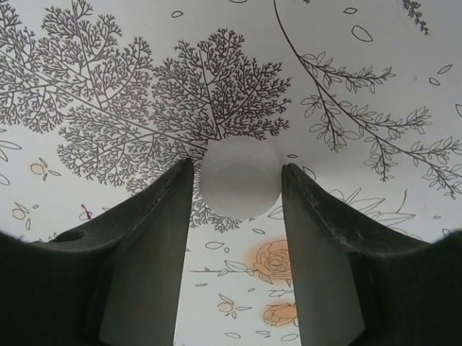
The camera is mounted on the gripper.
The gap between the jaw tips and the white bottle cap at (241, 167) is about one centimetre.
